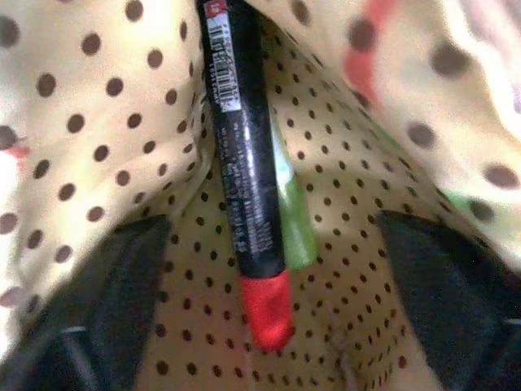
Operator: Looking at the red cap at 266,301, how wide is it? Reply in plain English.
Robot: The red cap at 266,301: about 1.7 cm.
Operator: How far is the red cap at 266,301 from me, looking through this camera? Reply in plain English.
Robot: The camera is 12.2 cm from the red cap at 266,301.
